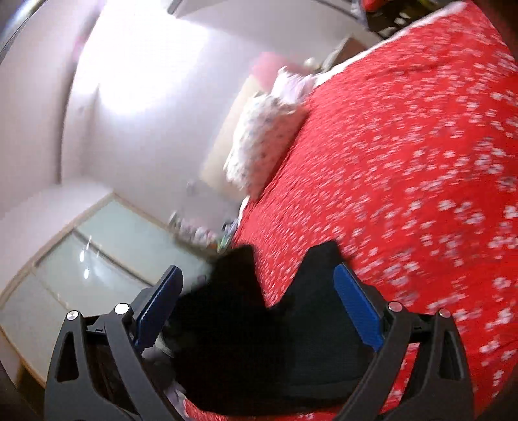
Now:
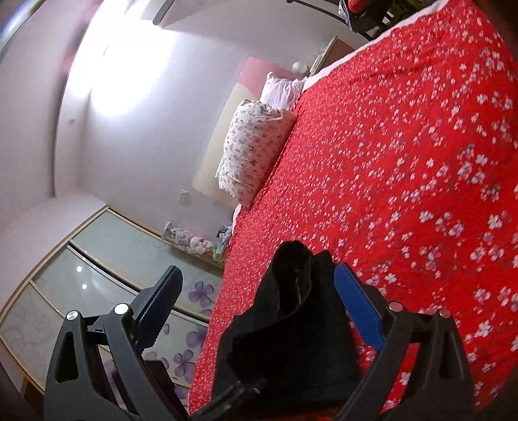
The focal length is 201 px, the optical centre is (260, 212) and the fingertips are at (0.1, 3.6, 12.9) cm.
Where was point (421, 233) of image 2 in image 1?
[442, 221]
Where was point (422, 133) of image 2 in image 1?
[440, 126]
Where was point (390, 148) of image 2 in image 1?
[408, 141]
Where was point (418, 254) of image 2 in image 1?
[439, 242]
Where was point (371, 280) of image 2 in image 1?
[391, 269]
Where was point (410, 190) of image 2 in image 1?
[430, 180]
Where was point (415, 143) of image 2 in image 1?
[433, 136]
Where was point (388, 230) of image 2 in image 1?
[407, 219]
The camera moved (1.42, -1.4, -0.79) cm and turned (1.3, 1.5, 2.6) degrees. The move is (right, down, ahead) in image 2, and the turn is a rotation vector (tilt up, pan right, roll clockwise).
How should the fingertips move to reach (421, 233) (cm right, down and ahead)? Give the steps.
Match in image 1: (442, 221)
Lens distortion: too large to triangulate
Estimated depth ≈ 12.8 cm
Right of the camera ≈ 13.5 cm
Down from the camera ≈ 1.7 cm
Offset = (right, down, depth) - fingertips = (13.5, 1.7, 12.8) - (0.1, 3.6, 12.9) = (13.4, -1.9, -0.1) cm
If I closed now, would that point be between the fingertips? no
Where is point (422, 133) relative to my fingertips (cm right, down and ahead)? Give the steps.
Match in image 1: (440, 126)
Lens distortion: too large to triangulate
Estimated depth ≈ 15.9 cm
Right of the camera ≈ 18.4 cm
Down from the camera ≈ -9.0 cm
Offset = (right, down, depth) - fingertips = (18.4, -9.0, 15.9) - (0.1, 3.6, 12.9) = (18.3, -12.6, 3.0) cm
If I closed now, would that point be between the fingertips? no
